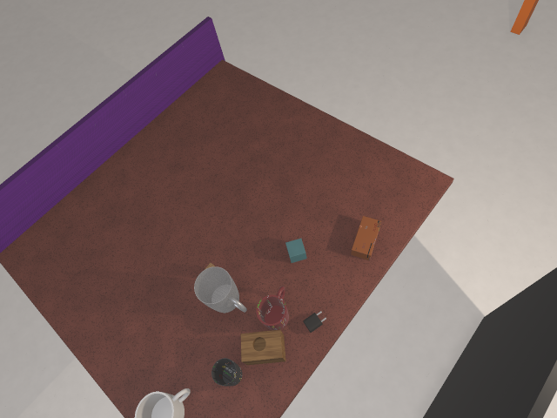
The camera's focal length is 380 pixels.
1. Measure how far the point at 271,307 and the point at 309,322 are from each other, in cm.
11
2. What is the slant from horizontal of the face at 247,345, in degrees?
0
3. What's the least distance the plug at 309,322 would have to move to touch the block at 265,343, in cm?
6
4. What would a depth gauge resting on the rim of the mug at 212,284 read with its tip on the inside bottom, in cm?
11
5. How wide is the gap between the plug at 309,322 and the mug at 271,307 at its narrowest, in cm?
4
